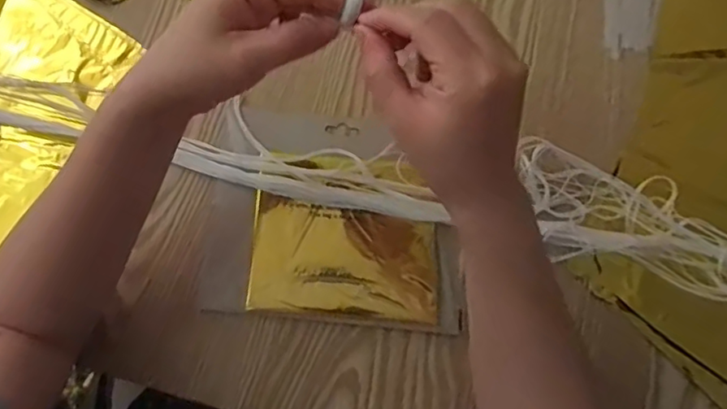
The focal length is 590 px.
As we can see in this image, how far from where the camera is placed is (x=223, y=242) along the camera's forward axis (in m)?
0.45

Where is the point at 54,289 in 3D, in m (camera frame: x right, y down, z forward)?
(-0.187, 0.052, 0.340)

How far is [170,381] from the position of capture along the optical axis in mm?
427

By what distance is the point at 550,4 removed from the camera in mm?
523

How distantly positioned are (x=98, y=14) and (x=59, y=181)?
0.23 metres

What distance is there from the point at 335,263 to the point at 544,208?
6.74 inches

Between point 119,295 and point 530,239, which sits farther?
point 119,295

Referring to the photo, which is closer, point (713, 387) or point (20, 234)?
point (20, 234)

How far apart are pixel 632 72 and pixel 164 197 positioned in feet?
1.31

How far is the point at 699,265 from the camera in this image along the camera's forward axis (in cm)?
47.9

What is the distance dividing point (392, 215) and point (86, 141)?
0.24 m

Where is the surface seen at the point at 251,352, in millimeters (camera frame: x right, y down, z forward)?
(-85, 110, 439)

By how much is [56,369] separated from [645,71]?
50.1 cm

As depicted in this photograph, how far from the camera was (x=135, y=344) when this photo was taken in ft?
1.40

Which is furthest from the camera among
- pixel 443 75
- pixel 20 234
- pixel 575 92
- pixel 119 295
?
pixel 575 92

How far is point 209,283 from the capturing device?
44.5 centimetres

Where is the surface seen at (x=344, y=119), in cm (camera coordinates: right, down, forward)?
(-1.7, -7.0, 48.2)

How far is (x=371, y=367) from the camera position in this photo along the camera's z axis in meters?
0.45

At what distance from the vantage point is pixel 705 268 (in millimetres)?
476

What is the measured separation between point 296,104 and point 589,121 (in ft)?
0.79

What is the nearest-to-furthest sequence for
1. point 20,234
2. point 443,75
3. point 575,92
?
point 443,75 → point 20,234 → point 575,92

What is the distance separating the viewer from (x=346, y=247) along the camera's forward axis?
0.46 meters

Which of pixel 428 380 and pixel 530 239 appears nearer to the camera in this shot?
pixel 530 239
